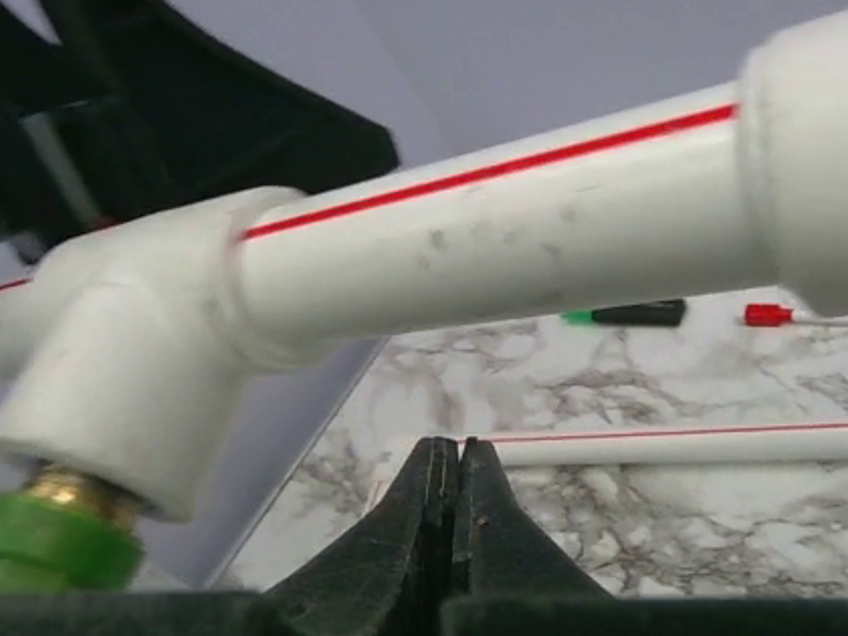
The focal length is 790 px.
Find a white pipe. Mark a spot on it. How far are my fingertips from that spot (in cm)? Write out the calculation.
Where the fingertips would meet: pixel (461, 461), depth ≈ 14.9 cm
White pipe: pixel (622, 208), depth ≈ 10.0 cm
Ahead = object depth - fingertip depth = 10.0 - 14.9 = -4.9 cm
Right of the fingertips ≈ 2.2 cm
Down from the fingertips ≈ -3.8 cm
Straight-line distance = √(ahead² + right² + down²) = √((-4.9)² + 2.2² + (-3.8)²) = 6.6 cm
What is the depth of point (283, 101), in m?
0.210
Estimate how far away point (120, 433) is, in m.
0.124
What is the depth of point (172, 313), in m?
0.127
